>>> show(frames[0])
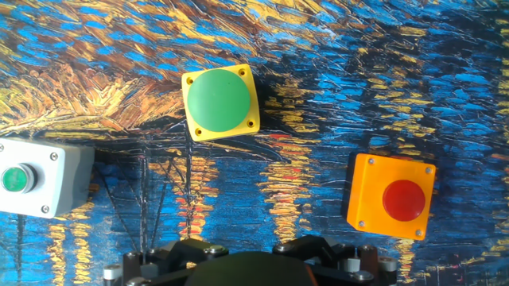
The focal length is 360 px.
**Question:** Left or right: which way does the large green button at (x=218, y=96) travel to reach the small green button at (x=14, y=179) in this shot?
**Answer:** Left.

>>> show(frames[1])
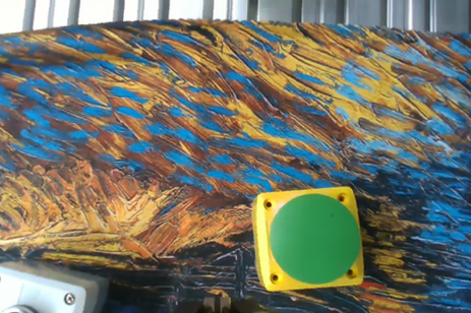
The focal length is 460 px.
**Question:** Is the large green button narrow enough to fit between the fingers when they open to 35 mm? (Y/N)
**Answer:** N.

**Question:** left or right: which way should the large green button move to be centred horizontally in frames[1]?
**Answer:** Left.

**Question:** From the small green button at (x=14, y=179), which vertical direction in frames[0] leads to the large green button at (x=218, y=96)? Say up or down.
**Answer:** Up.

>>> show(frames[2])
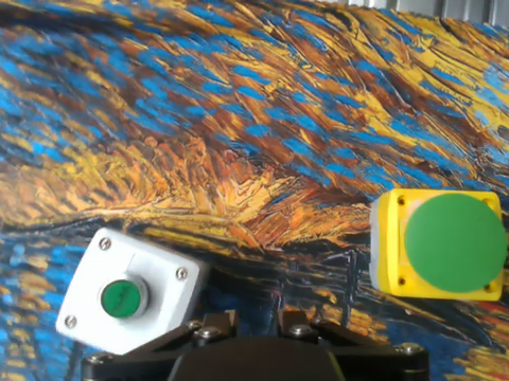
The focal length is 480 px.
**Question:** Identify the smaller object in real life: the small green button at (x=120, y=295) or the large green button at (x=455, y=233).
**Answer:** The small green button.

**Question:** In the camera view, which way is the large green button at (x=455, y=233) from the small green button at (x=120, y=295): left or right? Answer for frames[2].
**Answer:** Right.

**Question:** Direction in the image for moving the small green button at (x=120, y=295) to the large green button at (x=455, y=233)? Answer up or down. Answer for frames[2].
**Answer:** Up.

